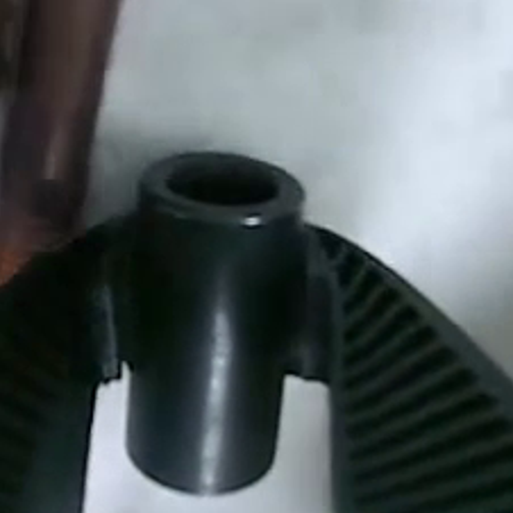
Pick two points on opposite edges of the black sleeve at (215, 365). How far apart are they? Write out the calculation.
Physical size ~ 3.9 cm
Opposite edges: (202, 496), (238, 155)
Size in the image = sqrt((238 - 202)**2 + (496 - 155)**2) = 343 px
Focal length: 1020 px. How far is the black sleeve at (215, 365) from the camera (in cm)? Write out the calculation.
Distance = focal length * physical size / size in the image = 1020 * 3.9 / 343 = 11.6 cm
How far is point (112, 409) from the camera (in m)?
0.134
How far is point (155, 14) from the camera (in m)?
0.116
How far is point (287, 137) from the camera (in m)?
0.122
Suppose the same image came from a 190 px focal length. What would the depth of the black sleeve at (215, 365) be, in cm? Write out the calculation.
Distance = focal length * physical size / size in the image = 190 * 3.9 / 343 = 2.2 cm
